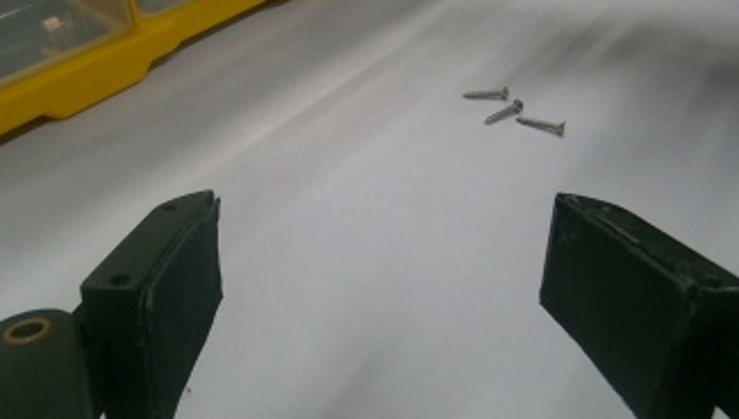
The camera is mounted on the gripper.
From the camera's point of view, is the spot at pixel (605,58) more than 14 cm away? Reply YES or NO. YES
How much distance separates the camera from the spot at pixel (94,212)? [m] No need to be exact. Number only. 0.20
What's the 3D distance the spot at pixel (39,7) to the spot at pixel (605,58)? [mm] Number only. 319
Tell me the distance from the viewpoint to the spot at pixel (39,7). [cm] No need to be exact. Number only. 22
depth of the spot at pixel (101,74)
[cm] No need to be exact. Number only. 24
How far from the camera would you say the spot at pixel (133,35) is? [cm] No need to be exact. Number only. 25
